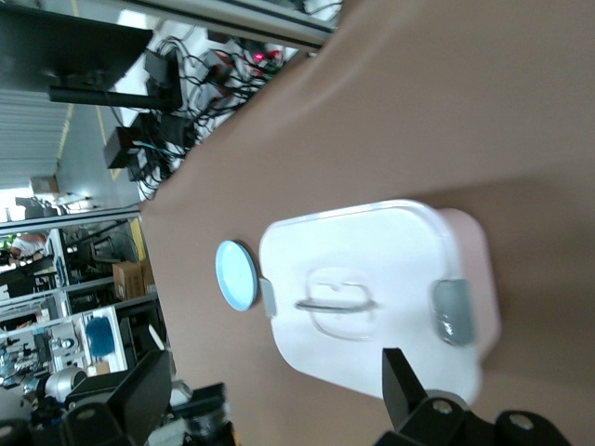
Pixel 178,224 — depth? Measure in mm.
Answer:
about 1196 mm
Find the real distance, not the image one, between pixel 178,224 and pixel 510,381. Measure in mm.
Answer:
about 1017 mm
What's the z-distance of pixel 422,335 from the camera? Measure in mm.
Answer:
about 377 mm
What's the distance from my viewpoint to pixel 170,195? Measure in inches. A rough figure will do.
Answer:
about 48 in
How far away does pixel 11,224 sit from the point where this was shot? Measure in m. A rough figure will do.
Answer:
about 1.14 m
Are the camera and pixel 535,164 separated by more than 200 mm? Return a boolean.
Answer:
true
